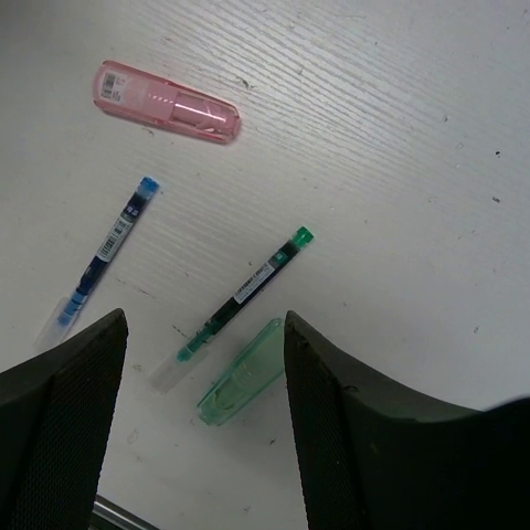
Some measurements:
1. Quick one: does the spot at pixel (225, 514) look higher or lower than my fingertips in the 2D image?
lower
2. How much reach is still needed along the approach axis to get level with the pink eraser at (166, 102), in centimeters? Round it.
14 centimeters
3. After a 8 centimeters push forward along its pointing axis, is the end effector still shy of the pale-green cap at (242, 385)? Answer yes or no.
no
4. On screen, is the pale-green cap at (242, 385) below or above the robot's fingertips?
below
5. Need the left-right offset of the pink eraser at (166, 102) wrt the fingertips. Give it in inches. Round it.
left by 1 inch
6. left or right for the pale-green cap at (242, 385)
right
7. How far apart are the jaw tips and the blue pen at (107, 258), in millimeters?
137 millimeters
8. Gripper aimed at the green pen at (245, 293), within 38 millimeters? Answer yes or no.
no
